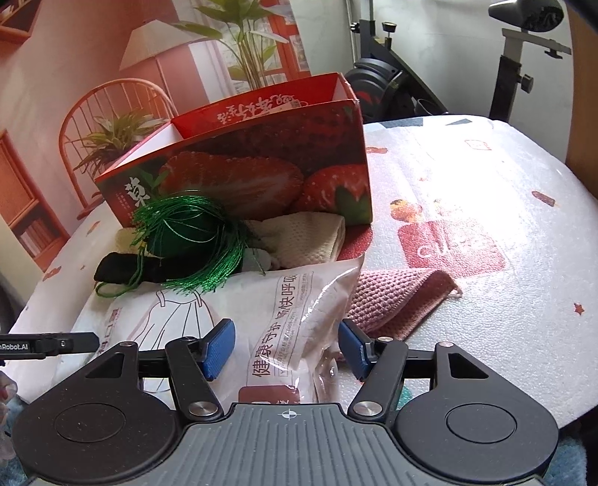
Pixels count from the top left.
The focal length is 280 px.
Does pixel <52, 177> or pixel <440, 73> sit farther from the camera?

pixel <440, 73>

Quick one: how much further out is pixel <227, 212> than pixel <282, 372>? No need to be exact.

0.17 metres

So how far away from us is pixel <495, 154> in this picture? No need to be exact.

0.32 metres

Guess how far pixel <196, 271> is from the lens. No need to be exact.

0.23 metres

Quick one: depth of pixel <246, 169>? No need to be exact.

0.25 metres

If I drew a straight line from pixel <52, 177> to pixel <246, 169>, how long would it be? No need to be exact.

0.86 metres

